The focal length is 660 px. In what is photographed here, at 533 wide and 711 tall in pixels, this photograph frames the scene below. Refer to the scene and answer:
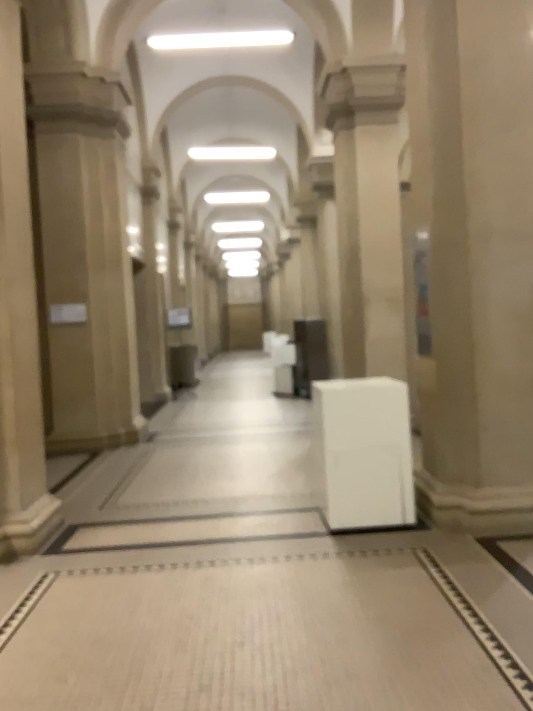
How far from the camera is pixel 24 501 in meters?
4.70

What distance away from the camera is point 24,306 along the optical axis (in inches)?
179

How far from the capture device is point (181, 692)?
8.81ft

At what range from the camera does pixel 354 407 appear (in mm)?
4496

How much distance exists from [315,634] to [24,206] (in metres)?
3.35

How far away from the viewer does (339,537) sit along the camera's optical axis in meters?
4.40

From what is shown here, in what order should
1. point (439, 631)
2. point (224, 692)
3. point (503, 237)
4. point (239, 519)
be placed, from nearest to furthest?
1. point (224, 692)
2. point (439, 631)
3. point (503, 237)
4. point (239, 519)

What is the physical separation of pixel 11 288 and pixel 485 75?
11.5 ft

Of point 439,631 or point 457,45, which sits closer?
point 439,631

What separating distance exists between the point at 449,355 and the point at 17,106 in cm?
344

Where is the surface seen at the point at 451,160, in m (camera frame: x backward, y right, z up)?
(-4.44, 1.27, 1.33)

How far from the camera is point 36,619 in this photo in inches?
134

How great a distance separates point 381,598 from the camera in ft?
11.3

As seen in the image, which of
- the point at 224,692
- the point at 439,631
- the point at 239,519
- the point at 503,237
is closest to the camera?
the point at 224,692

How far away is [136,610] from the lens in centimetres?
345

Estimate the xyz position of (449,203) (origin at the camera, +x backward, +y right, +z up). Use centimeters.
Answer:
(-444, 125, 104)

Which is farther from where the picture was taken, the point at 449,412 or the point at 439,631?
the point at 449,412

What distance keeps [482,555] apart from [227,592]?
1.54 metres

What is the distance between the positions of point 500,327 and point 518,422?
2.15 ft

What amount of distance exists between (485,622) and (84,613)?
6.58ft

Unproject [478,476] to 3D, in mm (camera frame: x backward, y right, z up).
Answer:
(-4520, 1468, -836)

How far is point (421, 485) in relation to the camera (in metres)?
4.73
